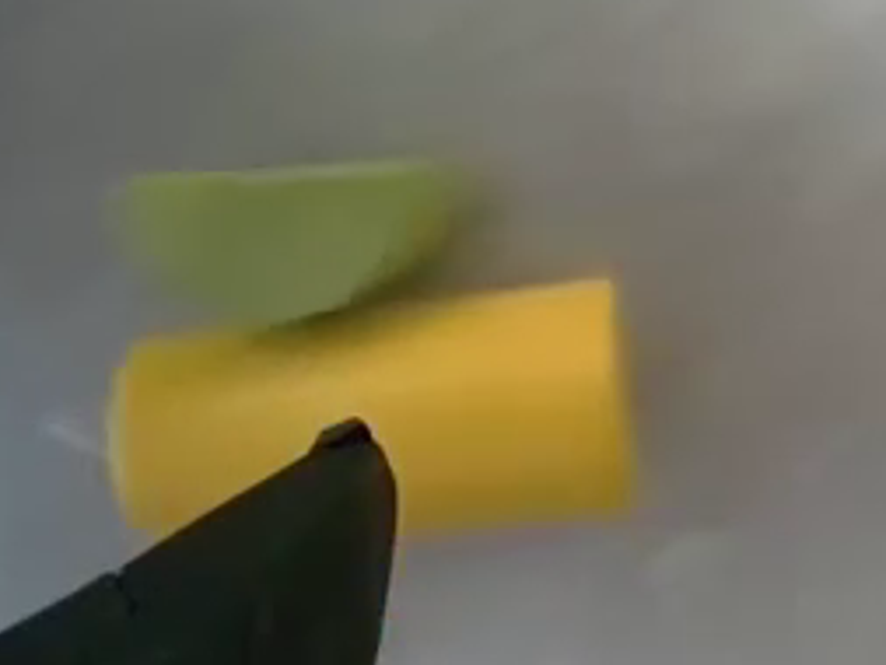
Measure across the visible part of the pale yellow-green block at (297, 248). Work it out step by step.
Actual span ≈ 1.9 cm
Opposite edges: (293, 169), (301, 319)
Apparent span = √((301 - 293)² + (319 - 169)²) = 150 px
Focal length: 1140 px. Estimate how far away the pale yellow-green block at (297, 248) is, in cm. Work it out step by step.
Depth = focal length · actual span / apparent span = 1140 · 1.9 / 150 = 14.4 cm
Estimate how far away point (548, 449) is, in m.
0.140
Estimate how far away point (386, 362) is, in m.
0.139
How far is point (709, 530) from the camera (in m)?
0.165
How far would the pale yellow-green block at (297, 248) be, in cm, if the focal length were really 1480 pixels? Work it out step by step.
Depth = focal length · actual span / apparent span = 1480 · 1.9 / 150 = 18.7 cm
